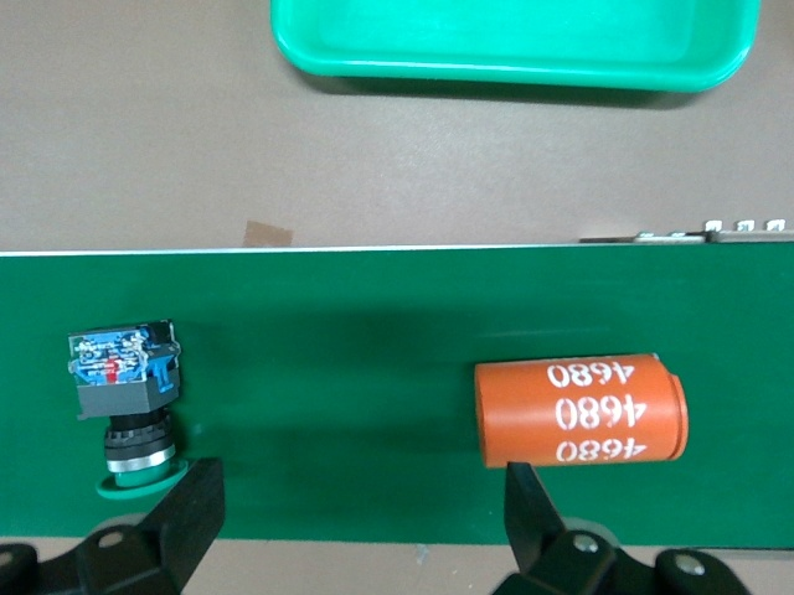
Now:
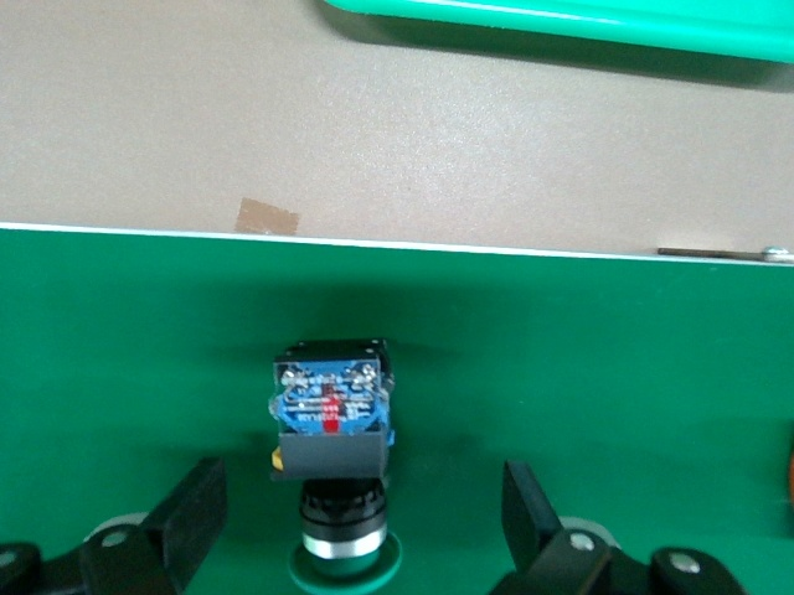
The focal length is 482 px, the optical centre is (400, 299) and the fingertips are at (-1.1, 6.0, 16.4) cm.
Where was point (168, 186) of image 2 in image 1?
[188, 215]
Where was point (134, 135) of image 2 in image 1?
[161, 178]
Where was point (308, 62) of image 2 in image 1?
[292, 112]
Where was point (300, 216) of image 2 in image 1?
[293, 232]
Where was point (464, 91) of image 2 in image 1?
[415, 125]
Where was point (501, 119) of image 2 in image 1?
[445, 145]
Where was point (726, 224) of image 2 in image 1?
[633, 216]
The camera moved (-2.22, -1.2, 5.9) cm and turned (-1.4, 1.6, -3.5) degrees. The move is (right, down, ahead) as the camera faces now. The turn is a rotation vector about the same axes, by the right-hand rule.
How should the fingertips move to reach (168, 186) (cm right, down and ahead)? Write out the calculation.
Match in image 1: (188, 215)
Lens distortion: small
Corrected for the turn = (188, 215) rotated by (1.4, -1.6, 3.5) degrees = (177, 188)
Parallax in x = 177 - 168 = 9 px, too small to triangulate
Depth ~ 23.2 cm
Right of the camera = (x - centre x) * depth / focal length = (168 - 400) * 23.2 / 482 = -11.2 cm
Down from the camera = (y - centre y) * depth / focal length = (186 - 299) * 23.2 / 482 = -5.4 cm
From the fingertips = (right, down, depth) - fingertips = (-11.2, -5.4, 23.2) - (-1.1, 6.0, 16.4) = (-10.1, -11.4, 6.8) cm
Would the fingertips close on that exact spot? no
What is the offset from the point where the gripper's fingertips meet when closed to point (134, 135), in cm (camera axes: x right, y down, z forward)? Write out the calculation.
Match in image 1: (161, 178)
Lens distortion: small
Corrected for the turn = (161, 178) rotated by (1.4, -1.6, 3.5) degrees = (151, 148)
Parallax in x = 151 - 134 = 17 px
Pixels from centre = 151 - 400 = -249 px
Depth = (focal length * move right - pixels from centre * move ahead) / parallax = (482 * (-2.22) - (-249) * 5.9) / 17 = (-1070.04 - (-1469.1)) / 17 = 399.06 / 17 = 23.5 cm
Right of the camera ~ -13.1 cm
Down from the camera ~ -8.1 cm
From the fingertips = (right, down, depth) - fingertips = (-13.1, -8.1, 23.5) - (-1.1, 6.0, 16.4) = (-12.0, -14.1, 7.1) cm
Would the fingertips close on that exact spot? no
